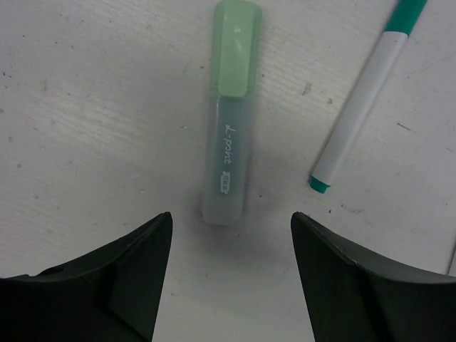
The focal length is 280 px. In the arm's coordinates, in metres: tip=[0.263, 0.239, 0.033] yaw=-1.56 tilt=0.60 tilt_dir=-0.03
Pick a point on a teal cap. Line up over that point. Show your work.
Teal cap: pixel (315, 184)
Where the gripper would land: (230, 202)
Error right in the picture ≈ 0.050 m
Error up in the picture ≈ 0.007 m
Picture right, in the arm's axes = (cos(yaw), sin(yaw)) = (cos(-1.56), sin(-1.56)) = (0.011, -1.000)
Picture up, in the arm's axes = (-sin(yaw), cos(yaw)) = (1.000, 0.011)
Move = error right × picture right + error up × picture up = 0.050 × (0.011, -1.000) + 0.007 × (1.000, 0.011) = (0.008, -0.050) m
New position = tip + move = (0.263, 0.239) + (0.008, -0.050) = (0.271, 0.189) m
Length of the move = √(0.008² + (-0.050)²) = 0.051 m
Lined up before moving (within 0.02 m)? 0.051 ≥ 0.02, so no
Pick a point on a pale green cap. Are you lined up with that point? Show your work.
Pale green cap: pixel (236, 18)
Where the gripper would land: (230, 202)
Error right in the picture ≈ 0.004 m
Error up in the picture ≈ 0.096 m
Picture right, in the arm's axes = (cos(yaw), sin(yaw)) = (cos(-1.56), sin(-1.56)) = (0.011, -1.000)
Picture up, in the arm's axes = (-sin(yaw), cos(yaw)) = (1.000, 0.011)
Move = error right × picture right + error up × picture up = 0.004 × (0.011, -1.000) + 0.096 × (1.000, 0.011) = (0.096, -0.003) m
New position = tip + move = (0.263, 0.239) + (0.096, -0.003) = (0.359, 0.236) m
Length of the move = √(0.096² + (-0.003)²) = 0.096 m
Lined up (within 0.02 m)? 0.096 ≥ 0.02, so no
